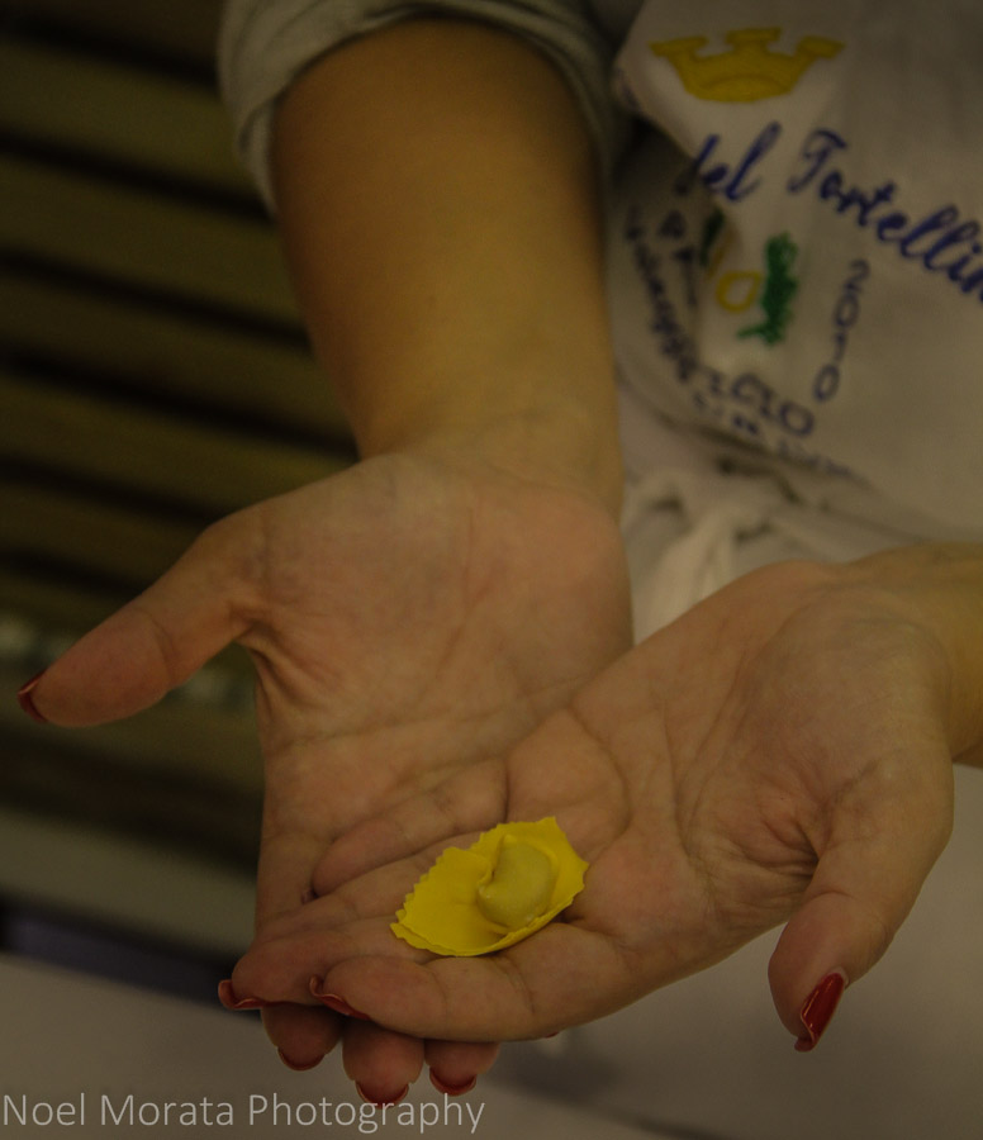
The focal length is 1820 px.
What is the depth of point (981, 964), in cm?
46.8
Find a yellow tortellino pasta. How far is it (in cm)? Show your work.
Pixel: (493, 889)
Edge pixels: (399, 935), (574, 851)
Apparent size = sqrt((574 - 399)^2 + (935 - 851)^2) = 194 px
Physical size ≈ 4.0 cm
Distance = focal length * physical size / apparent size = 1820 * 4.0 / 194 = 37.5 cm
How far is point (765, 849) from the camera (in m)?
0.364
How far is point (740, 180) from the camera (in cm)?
45.8
